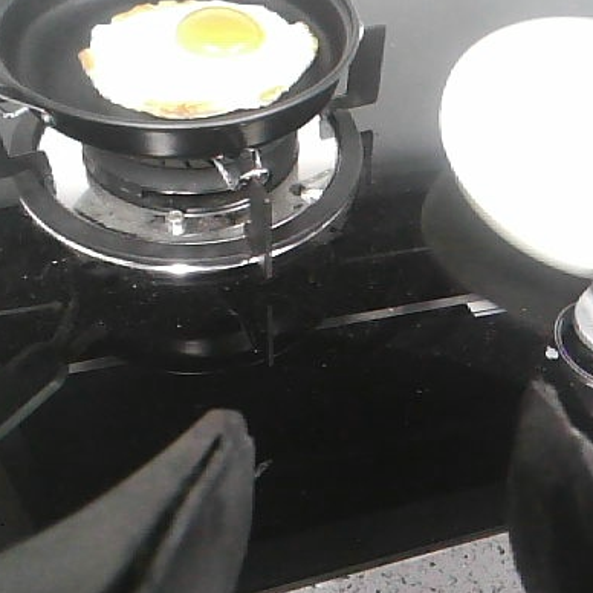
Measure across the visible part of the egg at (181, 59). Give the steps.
Actual size ≈ 10.4 cm
Edges: (80, 59), (314, 59)
Size in pixels = 314 − 80 = 234 px
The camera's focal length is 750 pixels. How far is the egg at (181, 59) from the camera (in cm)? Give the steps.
Distance = focal length × actual size ÷ size in pixels = 750 × 10.4 ÷ 234 = 33.3 cm
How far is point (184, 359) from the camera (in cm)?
31.7
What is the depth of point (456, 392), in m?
0.322
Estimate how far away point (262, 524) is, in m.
0.273
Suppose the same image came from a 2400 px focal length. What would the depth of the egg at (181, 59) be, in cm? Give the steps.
Distance = focal length × actual size ÷ size in pixels = 2400 × 10.4 ÷ 234 = 106.7 cm
